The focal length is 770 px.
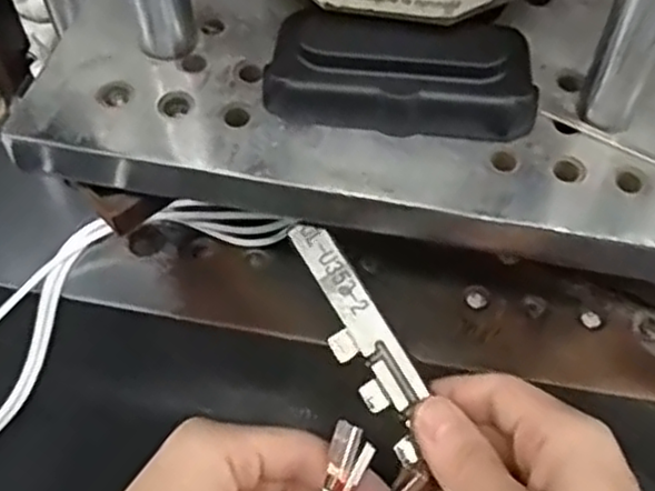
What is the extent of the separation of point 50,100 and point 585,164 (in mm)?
216

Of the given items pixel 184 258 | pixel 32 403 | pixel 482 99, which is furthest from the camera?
pixel 184 258

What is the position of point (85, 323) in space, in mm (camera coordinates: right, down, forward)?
(-120, 39, 400)

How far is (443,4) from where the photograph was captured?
11.28 inches

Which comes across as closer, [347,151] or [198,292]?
[347,151]

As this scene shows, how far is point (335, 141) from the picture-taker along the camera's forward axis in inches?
12.01

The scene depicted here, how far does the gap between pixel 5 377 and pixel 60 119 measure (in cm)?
13.6

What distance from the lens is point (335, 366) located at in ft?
1.285

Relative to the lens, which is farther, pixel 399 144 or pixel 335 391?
pixel 335 391

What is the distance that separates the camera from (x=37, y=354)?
15.24 inches

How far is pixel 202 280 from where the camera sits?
0.412 m

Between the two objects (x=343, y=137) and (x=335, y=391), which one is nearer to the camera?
(x=343, y=137)

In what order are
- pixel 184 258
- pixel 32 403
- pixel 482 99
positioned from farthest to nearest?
pixel 184 258 → pixel 32 403 → pixel 482 99

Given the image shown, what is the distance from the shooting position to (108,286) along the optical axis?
16.39 inches

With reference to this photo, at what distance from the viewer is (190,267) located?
41.7cm

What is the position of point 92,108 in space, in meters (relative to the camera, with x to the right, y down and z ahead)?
(-0.095, -0.056, 0.318)

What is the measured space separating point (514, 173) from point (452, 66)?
0.049 meters

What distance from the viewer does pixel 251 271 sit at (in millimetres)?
418

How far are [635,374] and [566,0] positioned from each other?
0.618 feet

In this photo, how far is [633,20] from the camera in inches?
10.42

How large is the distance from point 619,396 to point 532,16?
0.190m

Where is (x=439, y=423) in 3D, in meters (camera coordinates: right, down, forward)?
(0.043, 0.068, 0.297)

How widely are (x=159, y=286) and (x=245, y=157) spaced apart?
0.132 metres
